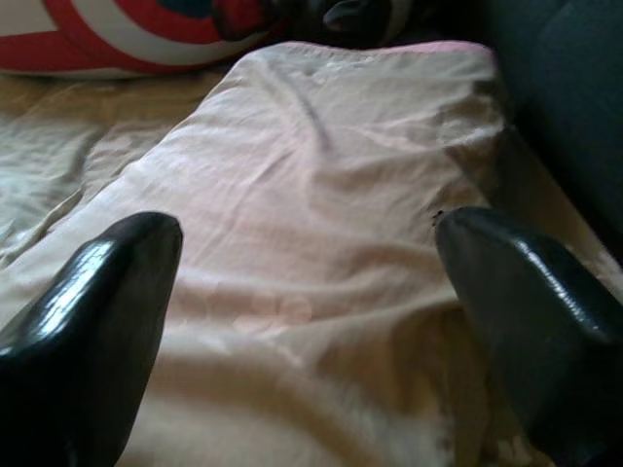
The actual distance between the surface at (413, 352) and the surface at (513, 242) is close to fifteen centimetres.
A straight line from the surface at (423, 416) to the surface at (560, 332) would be sixteen centimetres long.
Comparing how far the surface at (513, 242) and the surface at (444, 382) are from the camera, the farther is the surface at (444, 382).
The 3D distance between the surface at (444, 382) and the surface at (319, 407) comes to eight centimetres.
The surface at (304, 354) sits twenty centimetres from the camera.
